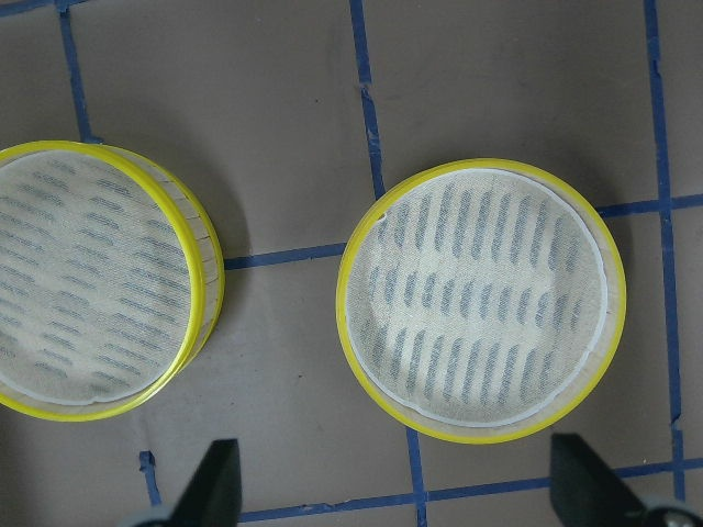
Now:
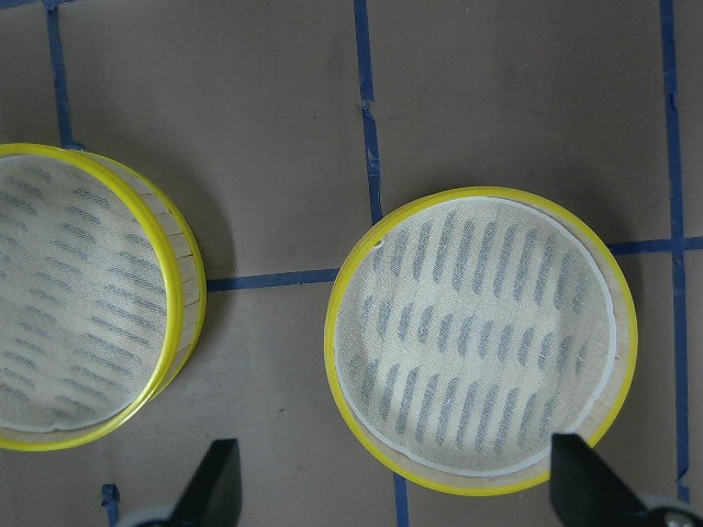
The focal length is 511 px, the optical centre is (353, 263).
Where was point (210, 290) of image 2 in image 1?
[228, 268]
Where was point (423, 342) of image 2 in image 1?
[428, 306]
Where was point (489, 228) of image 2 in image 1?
[485, 198]
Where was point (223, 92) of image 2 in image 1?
[229, 82]
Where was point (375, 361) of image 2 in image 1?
[384, 327]
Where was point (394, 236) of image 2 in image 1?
[397, 209]
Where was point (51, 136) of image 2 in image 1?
[71, 132]
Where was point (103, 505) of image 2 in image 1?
[141, 470]
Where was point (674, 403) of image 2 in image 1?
[666, 353]
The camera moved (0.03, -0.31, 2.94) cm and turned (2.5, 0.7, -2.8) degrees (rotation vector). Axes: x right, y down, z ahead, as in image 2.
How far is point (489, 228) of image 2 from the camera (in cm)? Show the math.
Same point in image 1: (485, 198)
Lens distortion: small
Corrected for the turn = (485, 198) rotated by (-2.5, -0.7, 2.8) degrees = (480, 227)
Parallax in x = 480 − 489 = -9 px, too small to triangulate
Estimated depth ≈ 38.5 cm
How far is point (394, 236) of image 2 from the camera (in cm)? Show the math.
Same point in image 1: (397, 209)
Lens distortion: small
Corrected for the turn = (397, 209) rotated by (-2.5, -0.7, 2.8) degrees = (393, 234)
Parallax in y = 234 − 236 = -2 px, too small to triangulate
Estimated depth ≈ 38.5 cm
